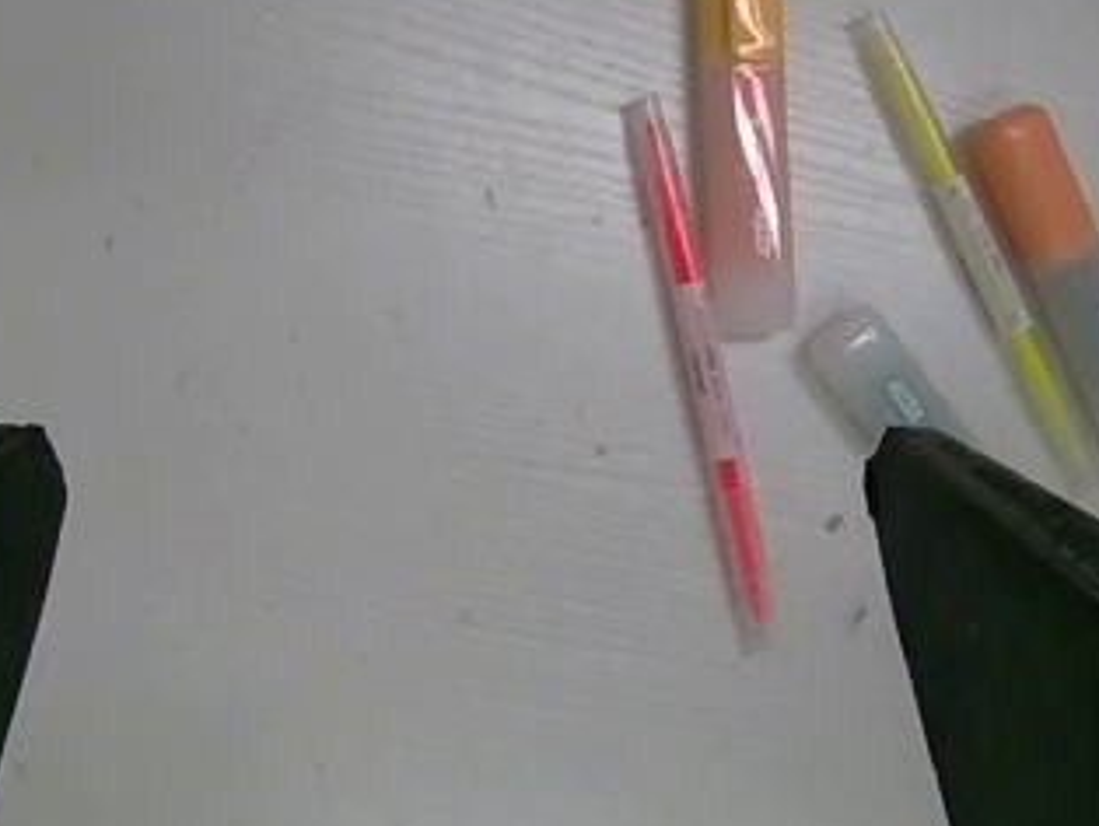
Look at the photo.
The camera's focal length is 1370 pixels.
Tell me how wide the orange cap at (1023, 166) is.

24 mm

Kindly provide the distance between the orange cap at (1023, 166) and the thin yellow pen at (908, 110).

35 mm

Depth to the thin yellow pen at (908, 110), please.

389 mm

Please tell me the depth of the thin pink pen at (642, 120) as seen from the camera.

370 mm

